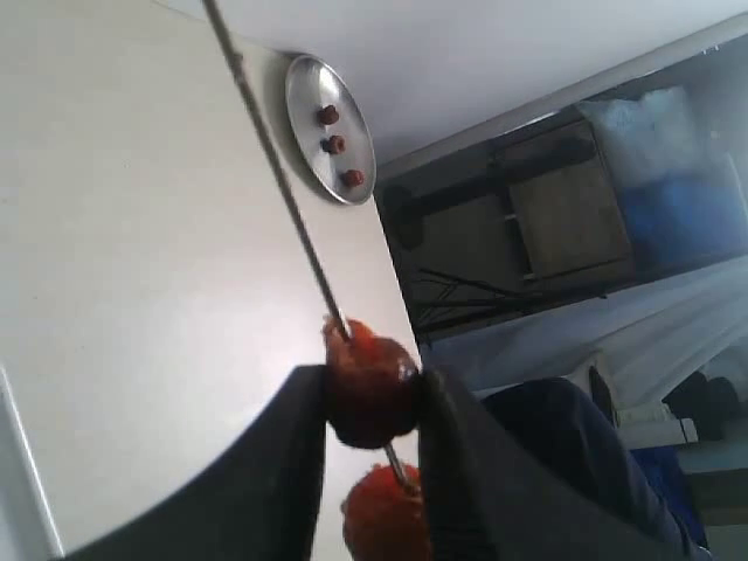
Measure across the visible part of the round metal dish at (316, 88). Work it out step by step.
Actual size ≈ 20.7 cm
Edge pixels: (300, 56), (359, 203)
Size in pixels = √((359 − 300)² + (203 − 56)²) = 158 px
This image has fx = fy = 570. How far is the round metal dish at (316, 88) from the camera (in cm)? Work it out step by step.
Depth = focal length × actual size / size in pixels = 570 × 20.7 / 158 = 74.7 cm
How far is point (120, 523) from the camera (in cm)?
38.1
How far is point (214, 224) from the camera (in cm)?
54.1
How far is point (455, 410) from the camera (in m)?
0.10
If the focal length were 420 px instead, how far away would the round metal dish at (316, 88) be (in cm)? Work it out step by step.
Depth = focal length × actual size / size in pixels = 420 × 20.7 / 158 = 55.0 cm
